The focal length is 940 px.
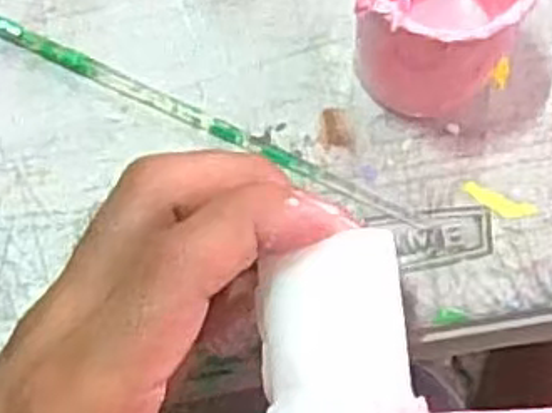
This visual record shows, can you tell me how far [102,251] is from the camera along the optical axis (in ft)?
0.752

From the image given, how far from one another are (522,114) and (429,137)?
3.1 centimetres

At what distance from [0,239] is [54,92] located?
0.052 meters

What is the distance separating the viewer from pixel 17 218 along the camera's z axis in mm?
303

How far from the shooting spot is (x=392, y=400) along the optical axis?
22.9 cm

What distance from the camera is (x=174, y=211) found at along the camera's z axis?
0.231m

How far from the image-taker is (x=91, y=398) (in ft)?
0.695

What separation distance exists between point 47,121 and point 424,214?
0.127 m

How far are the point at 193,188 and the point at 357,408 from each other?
67 millimetres

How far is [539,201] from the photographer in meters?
0.300

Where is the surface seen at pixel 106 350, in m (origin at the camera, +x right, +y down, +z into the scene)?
(-0.039, 0.033, 0.214)

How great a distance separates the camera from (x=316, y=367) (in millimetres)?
231

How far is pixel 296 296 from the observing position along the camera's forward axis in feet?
0.772

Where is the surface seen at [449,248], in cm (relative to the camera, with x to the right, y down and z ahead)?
(5.4, 1.3, 29.7)

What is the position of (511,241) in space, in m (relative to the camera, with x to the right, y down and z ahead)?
(0.074, 0.011, 0.297)

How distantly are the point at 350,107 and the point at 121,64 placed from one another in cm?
7.7

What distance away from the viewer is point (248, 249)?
0.725 feet

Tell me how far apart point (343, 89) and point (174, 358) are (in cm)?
12.7
